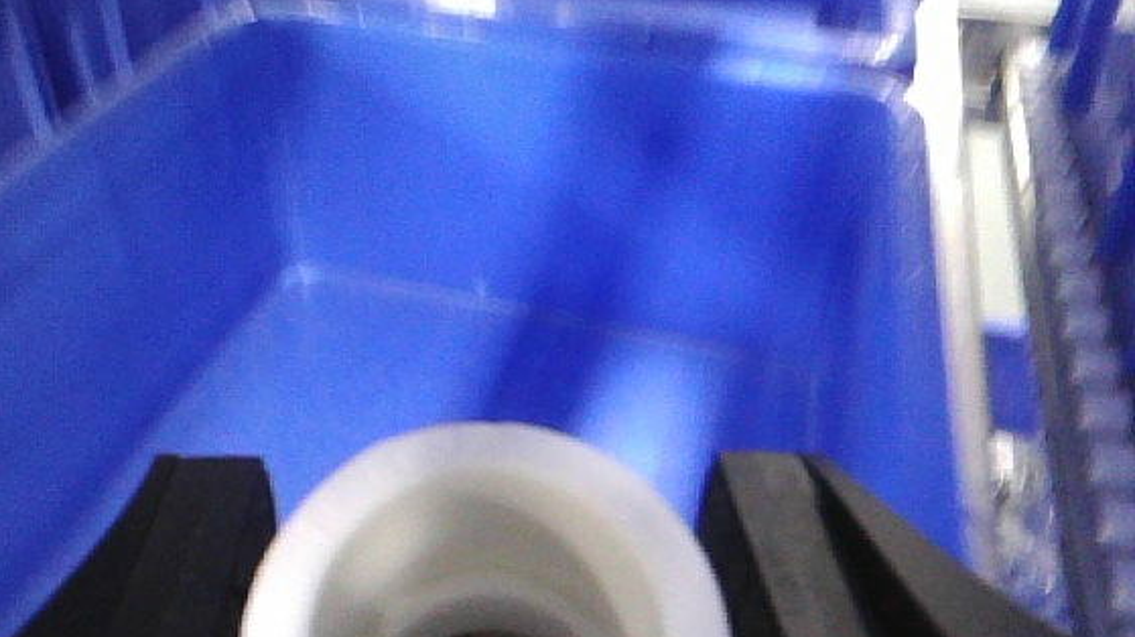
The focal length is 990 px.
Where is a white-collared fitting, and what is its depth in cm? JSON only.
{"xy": [486, 613], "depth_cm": 11.4}
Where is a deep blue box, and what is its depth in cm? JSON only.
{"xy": [78, 327], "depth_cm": 38.8}
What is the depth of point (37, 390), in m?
0.373
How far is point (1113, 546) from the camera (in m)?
0.417
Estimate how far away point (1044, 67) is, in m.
0.816
